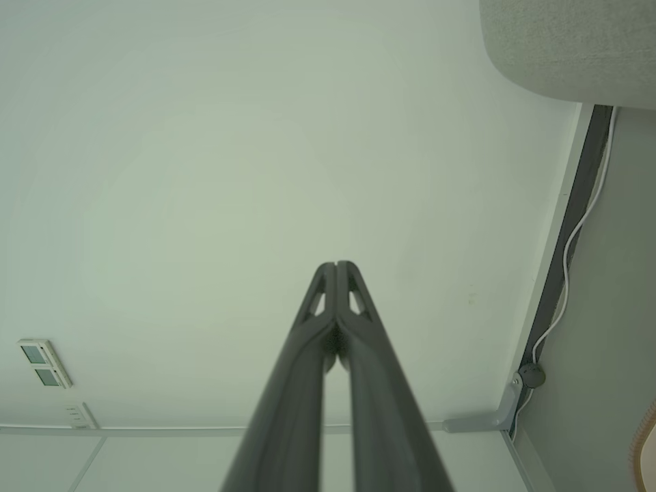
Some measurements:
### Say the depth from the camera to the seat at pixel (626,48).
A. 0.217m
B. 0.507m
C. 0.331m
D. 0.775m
A. 0.217m

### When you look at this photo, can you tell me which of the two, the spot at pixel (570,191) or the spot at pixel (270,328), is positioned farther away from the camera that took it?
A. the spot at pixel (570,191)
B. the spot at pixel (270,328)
B. the spot at pixel (270,328)

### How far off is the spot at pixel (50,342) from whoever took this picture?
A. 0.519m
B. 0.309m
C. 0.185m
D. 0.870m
D. 0.870m

